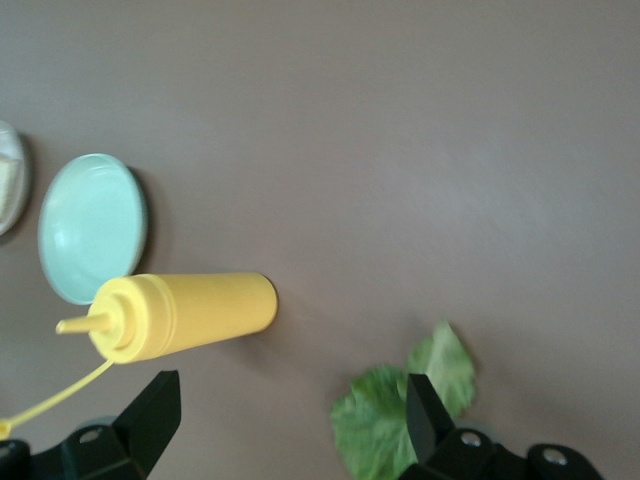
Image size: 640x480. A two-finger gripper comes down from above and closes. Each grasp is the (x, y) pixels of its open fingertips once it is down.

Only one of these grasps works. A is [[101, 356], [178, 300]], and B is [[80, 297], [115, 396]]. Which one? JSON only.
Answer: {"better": "A", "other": "slips"}

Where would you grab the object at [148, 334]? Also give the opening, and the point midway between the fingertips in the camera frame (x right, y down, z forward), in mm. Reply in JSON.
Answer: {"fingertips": [[122, 267], [151, 364]], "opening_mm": 74, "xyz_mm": [-132, 51, 273]}

